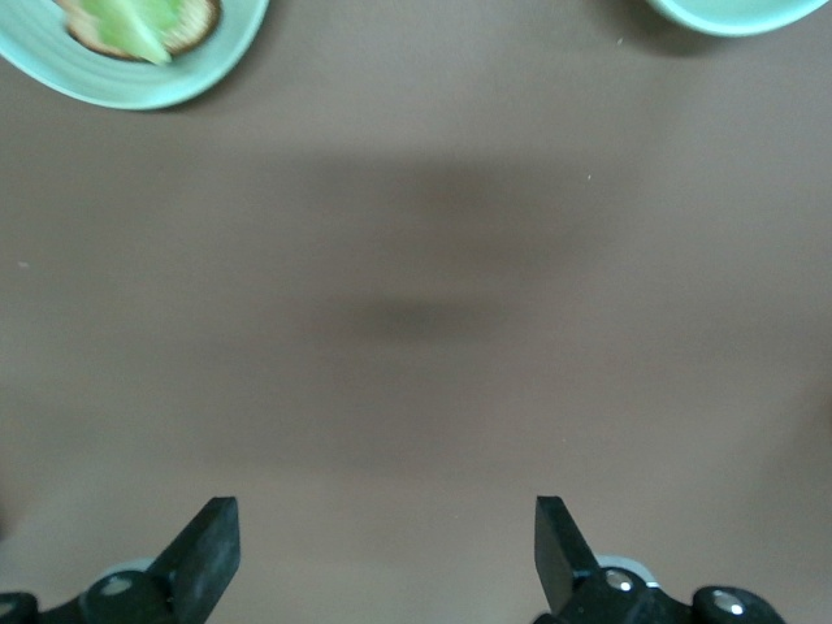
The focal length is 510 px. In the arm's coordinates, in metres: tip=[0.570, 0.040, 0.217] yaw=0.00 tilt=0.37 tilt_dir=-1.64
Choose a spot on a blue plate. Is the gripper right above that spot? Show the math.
Blue plate: at (35, 44)
Spot straight below the gripper: (413, 265)
Error right in the image ≈ -0.226 m
Error up in the image ≈ 0.146 m
Image right, in the arm's axes = (cos(yaw), sin(yaw)) = (cos(0.00), sin(0.00)) = (1.000, 0.000)
Image up, in the arm's axes = (-sin(yaw), cos(yaw)) = (0.000, 1.000)
Move = error right × image right + error up × image up = -0.226 × (1.000, 0.000) + 0.146 × (0.000, 1.000) = (-0.226, 0.146) m
New position = tip + move = (0.570, 0.040) + (-0.226, 0.146) = (0.344, 0.186) m
Length of the move = √((-0.226)² + 0.146²) = 0.269 m
Lined up (within 0.02 m)? 0.269 ≥ 0.02, so no
